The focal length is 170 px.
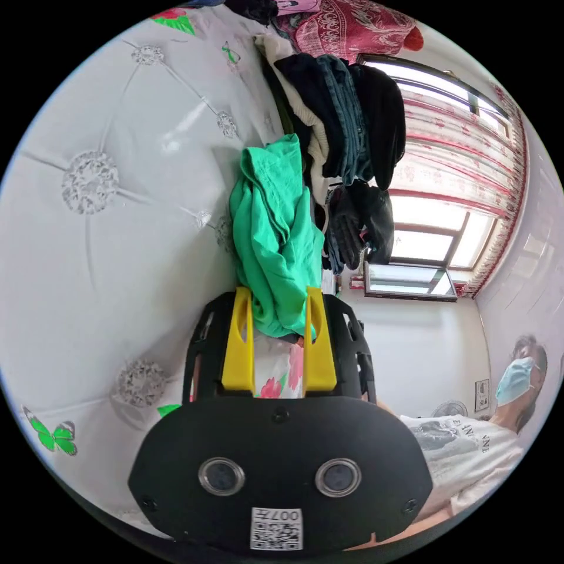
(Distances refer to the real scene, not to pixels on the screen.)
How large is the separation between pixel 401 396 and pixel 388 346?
2.376ft

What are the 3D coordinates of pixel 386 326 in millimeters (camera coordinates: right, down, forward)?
(1463, 563, 2092)

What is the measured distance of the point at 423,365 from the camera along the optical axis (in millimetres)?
1634

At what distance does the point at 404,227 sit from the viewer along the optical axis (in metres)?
1.826

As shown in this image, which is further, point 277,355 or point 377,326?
point 377,326

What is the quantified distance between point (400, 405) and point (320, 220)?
2.381 meters

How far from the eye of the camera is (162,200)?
8.2 centimetres

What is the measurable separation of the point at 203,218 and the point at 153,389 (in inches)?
5.26

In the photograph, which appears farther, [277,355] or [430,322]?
[430,322]

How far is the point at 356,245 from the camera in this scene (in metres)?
0.721

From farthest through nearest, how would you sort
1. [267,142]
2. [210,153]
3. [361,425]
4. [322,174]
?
[322,174], [267,142], [210,153], [361,425]

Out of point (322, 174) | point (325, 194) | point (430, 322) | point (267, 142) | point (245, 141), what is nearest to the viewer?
point (245, 141)

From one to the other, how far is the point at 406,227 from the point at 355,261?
70.55 inches

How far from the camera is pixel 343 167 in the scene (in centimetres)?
36.6

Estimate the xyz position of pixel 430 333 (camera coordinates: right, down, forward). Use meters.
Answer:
(2.152, 0.680, 1.810)

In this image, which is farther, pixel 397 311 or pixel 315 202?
pixel 397 311

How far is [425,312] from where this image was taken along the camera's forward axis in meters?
2.000

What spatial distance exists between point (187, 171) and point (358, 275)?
8.439 ft

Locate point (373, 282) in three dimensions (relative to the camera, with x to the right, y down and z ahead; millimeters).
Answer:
(1371, -77, 2359)

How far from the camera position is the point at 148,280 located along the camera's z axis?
0.264 ft

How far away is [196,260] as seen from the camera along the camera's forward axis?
0.117 metres

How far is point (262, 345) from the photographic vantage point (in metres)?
0.228

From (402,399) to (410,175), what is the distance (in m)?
2.582
